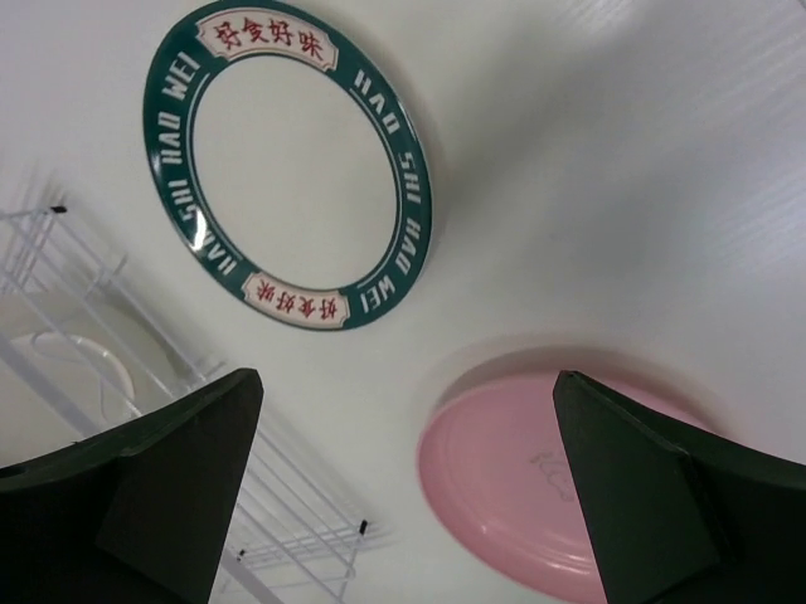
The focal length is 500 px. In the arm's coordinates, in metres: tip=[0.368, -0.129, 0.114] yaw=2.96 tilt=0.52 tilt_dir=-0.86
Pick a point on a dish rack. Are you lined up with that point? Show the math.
Dish rack: pixel (295, 540)
Where the gripper would land: (506, 235)
Offset right in the image ≈ -0.191 m
Offset up in the image ≈ -0.377 m
Image right, in the arm's axes = (cos(yaw), sin(yaw)) = (cos(2.96), sin(2.96)) = (-0.984, 0.181)
Image up, in the arm's axes = (-sin(yaw), cos(yaw)) = (-0.181, -0.984)
Move = offset right * image right + offset up * image up = -0.191 * (-0.984, 0.181) + (-0.377) * (-0.181, -0.984) = (0.256, 0.336) m
Target = tip + move = (0.368, -0.129) + (0.256, 0.336) = (0.624, 0.207) m
Length of the move = sqrt(0.256^2 + 0.336^2) = 0.422 m
Lined up (within 0.02 m)? 0.422 >= 0.02, so no
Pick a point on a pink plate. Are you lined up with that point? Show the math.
Pink plate: pixel (496, 483)
Where the gripper would land: (506, 235)
Offset right in the image ≈ 0.009 m, after correcting for the viewing angle (in raw pixels, the point is left of the landing spot)
Offset up in the image ≈ -0.183 m
Image right, in the arm's axes = (cos(yaw), sin(yaw)) = (cos(2.96), sin(2.96)) = (-0.984, 0.181)
Image up, in the arm's axes = (-sin(yaw), cos(yaw)) = (-0.181, -0.984)
Move = offset right * image right + offset up * image up = 0.009 * (-0.984, 0.181) + (-0.183) * (-0.181, -0.984) = (0.024, 0.182) m
Target = tip + move = (0.368, -0.129) + (0.024, 0.182) = (0.392, 0.053) m
Length of the move = sqrt(0.024^2 + 0.182^2) = 0.184 m
Lined up (within 0.02 m)? 0.184 >= 0.02, so no
